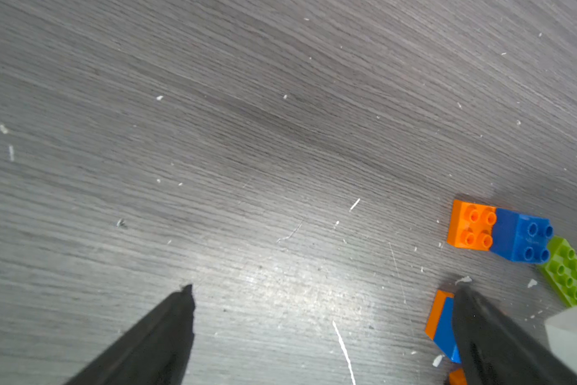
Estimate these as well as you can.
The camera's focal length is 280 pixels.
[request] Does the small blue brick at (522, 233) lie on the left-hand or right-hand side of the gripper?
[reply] Right
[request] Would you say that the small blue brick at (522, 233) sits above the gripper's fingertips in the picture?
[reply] Yes
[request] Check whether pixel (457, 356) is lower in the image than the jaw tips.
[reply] Yes
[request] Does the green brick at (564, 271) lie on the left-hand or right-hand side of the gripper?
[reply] Right
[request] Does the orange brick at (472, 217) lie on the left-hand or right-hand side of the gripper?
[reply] Right
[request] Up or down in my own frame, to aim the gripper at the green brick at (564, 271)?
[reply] Down
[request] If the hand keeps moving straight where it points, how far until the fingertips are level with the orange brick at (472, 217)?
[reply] 10.2 cm
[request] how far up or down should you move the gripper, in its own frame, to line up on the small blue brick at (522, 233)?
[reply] 4.8 cm down
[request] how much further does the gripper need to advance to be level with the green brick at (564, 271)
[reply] 10.4 cm
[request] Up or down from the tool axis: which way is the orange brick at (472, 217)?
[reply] Down
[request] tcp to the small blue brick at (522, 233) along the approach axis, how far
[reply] 8.8 cm
